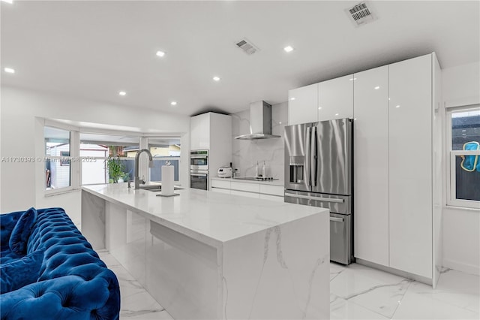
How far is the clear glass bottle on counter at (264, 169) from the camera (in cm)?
470.7
